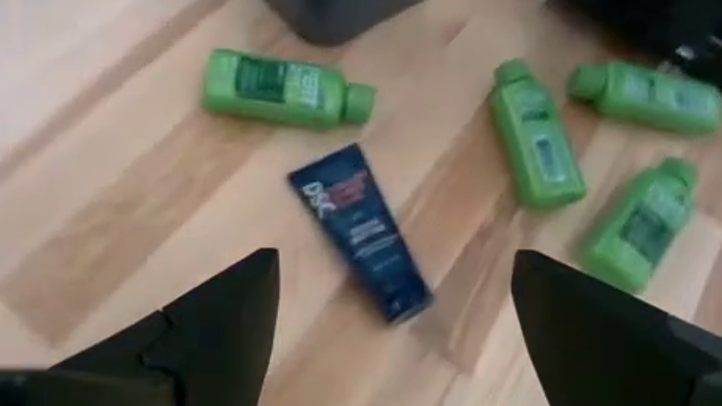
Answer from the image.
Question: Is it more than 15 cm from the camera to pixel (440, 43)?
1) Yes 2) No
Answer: 1) Yes

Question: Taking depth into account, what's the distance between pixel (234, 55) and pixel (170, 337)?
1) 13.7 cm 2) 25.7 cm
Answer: 2) 25.7 cm

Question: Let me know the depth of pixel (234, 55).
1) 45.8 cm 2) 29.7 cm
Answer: 2) 29.7 cm

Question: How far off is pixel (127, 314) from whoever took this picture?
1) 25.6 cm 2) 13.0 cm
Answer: 1) 25.6 cm

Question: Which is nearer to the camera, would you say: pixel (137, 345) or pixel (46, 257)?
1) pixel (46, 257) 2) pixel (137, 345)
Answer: 2) pixel (137, 345)

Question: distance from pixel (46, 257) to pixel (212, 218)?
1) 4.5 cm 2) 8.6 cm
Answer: 2) 8.6 cm

